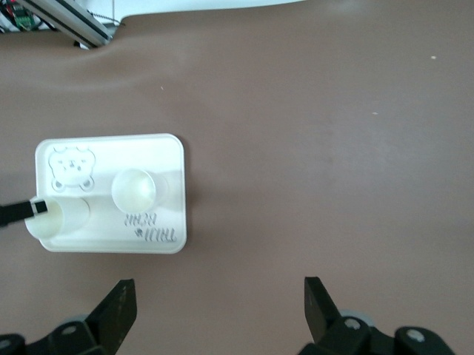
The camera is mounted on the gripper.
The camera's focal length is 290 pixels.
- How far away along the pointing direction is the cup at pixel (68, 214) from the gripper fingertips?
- 33.8 cm
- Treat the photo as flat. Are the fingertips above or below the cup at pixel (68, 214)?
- below
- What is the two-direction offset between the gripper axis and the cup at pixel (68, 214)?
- left 28.6 cm, then down 4.2 cm
